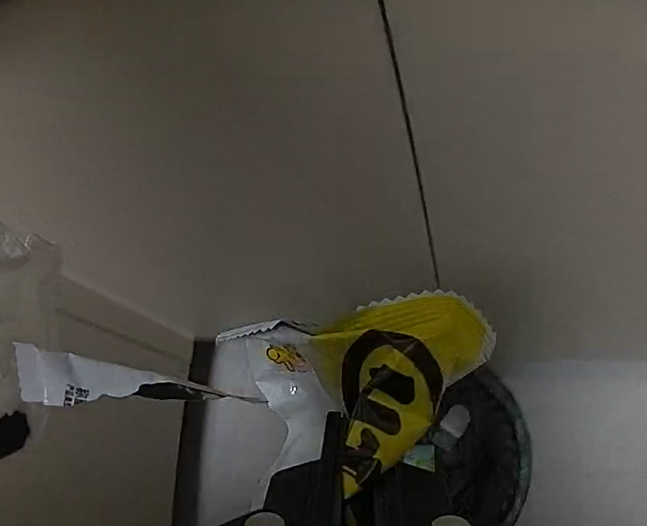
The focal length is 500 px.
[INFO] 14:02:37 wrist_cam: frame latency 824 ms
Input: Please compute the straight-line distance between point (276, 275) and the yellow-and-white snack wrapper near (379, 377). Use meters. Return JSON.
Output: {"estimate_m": 0.392}
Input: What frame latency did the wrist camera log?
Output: 824 ms
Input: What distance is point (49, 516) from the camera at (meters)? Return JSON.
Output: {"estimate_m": 0.513}
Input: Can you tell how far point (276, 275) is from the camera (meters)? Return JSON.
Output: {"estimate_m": 0.486}
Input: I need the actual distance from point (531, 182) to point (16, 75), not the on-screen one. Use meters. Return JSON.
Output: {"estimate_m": 0.276}
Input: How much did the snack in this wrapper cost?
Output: The photo doesn't show a price, so I can't tell what it cost.
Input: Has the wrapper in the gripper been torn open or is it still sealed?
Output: It looks torn open, with a strip hanging off to one side.
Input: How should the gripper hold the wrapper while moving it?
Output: Keep a firm pinch on it.
